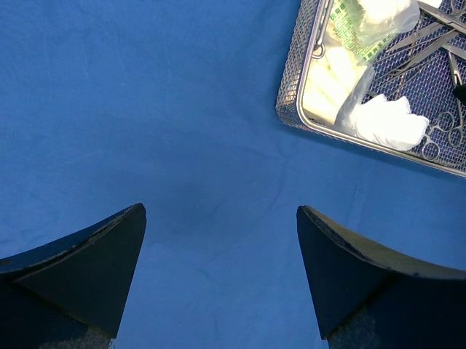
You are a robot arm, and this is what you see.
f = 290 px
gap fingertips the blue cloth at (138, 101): 200mm.
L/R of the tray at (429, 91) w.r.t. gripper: Right.
